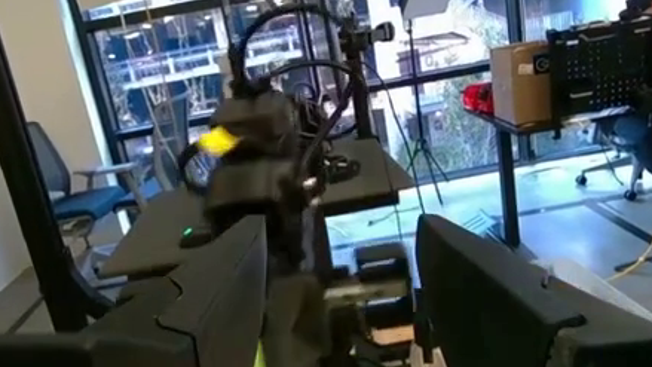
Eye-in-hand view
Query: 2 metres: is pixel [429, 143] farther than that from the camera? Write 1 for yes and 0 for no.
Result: 1
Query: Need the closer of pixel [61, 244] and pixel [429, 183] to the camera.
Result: Pixel [61, 244] is closest.
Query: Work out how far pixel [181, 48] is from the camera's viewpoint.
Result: 3.43 metres, roughly.
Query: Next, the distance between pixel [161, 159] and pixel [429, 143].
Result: ~1.97 metres
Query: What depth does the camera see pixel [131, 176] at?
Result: About 3.17 metres from the camera.
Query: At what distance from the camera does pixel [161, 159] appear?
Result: Approximately 3.16 metres.
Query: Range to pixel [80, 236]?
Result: Maybe 2.97 metres.
